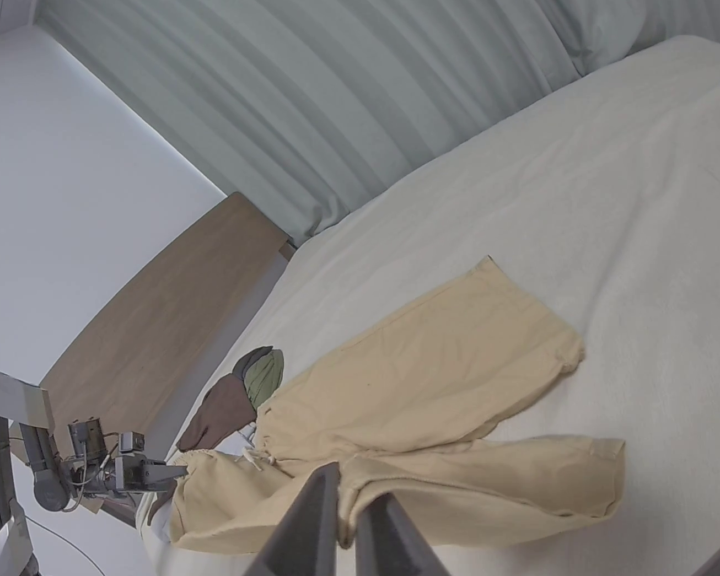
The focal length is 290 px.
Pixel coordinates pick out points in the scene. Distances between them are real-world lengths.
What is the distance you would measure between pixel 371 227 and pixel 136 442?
2.752 ft

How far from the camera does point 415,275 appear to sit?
0.515 meters

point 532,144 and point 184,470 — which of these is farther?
point 532,144

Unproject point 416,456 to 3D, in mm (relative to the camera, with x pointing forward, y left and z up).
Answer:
(233, -54, -153)

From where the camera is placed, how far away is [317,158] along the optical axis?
1.229 m

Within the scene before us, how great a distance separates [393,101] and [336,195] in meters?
0.502

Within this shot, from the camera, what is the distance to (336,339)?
1.769 feet

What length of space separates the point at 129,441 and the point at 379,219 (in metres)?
0.878

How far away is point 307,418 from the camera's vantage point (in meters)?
0.386

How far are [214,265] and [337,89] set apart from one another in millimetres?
899

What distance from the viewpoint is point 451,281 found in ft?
1.361

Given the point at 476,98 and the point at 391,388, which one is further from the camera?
the point at 476,98

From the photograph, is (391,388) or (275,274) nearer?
(391,388)

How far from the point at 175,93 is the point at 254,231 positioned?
807mm

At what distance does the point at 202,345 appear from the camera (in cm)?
101.3

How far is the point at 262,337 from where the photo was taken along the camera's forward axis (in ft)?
2.829

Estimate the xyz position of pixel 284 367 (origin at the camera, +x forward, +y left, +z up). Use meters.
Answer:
(0.605, 0.168, -0.176)

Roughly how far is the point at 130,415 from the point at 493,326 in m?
1.082

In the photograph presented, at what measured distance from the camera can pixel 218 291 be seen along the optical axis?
1.154m

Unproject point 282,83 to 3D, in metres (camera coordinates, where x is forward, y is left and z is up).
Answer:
(1.024, 0.303, 0.846)

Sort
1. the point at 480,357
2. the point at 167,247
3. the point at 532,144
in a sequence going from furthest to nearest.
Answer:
the point at 167,247 → the point at 532,144 → the point at 480,357

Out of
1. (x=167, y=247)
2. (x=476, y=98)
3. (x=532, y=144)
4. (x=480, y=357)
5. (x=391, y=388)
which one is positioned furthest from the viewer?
(x=167, y=247)

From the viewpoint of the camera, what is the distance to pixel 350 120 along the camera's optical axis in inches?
42.34
